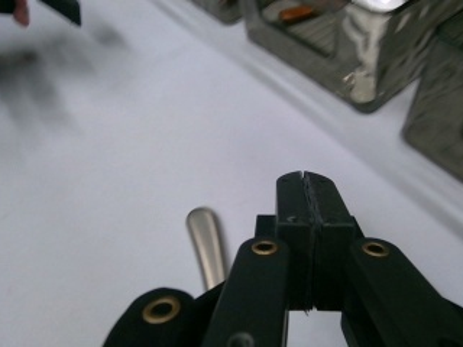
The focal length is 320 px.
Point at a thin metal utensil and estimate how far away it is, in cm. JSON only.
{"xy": [203, 226], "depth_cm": 18.7}
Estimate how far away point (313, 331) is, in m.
0.153
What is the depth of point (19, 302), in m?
0.179
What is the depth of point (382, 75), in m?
0.200
